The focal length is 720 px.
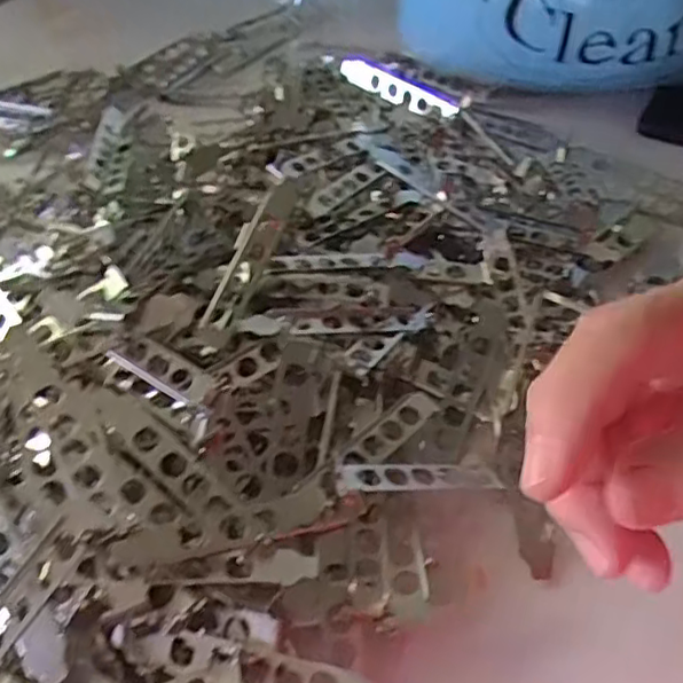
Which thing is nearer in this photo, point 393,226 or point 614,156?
point 393,226

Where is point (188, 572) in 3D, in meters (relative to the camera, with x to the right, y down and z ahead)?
(-0.070, 0.105, 0.327)

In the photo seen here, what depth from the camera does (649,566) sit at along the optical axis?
8.45 inches

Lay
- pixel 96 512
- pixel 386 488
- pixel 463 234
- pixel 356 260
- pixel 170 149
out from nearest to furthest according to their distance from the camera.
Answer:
pixel 96 512 → pixel 386 488 → pixel 356 260 → pixel 463 234 → pixel 170 149

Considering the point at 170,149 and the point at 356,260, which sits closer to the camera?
the point at 356,260

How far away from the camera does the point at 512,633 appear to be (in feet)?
1.107

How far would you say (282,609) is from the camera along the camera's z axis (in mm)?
340

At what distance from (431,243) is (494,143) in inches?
5.53

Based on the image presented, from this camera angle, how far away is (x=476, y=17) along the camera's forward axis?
2.007 feet

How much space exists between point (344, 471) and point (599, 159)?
0.391 meters

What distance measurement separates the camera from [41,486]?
33.9cm

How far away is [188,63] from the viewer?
2.358 ft

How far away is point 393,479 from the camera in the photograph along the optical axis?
0.367 metres

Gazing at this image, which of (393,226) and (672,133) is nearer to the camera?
(393,226)

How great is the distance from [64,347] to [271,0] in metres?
0.544

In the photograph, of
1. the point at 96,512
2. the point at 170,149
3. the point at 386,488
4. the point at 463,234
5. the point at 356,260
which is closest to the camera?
the point at 96,512

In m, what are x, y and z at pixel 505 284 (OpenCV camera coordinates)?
(0.109, -0.037, 0.475)

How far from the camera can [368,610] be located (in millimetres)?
337

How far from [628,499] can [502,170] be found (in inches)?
16.39

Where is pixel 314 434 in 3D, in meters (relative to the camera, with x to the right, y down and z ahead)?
(-0.015, 0.052, 0.398)

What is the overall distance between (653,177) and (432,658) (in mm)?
426

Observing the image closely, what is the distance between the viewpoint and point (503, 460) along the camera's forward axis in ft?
1.298

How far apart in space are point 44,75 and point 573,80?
20.04 inches
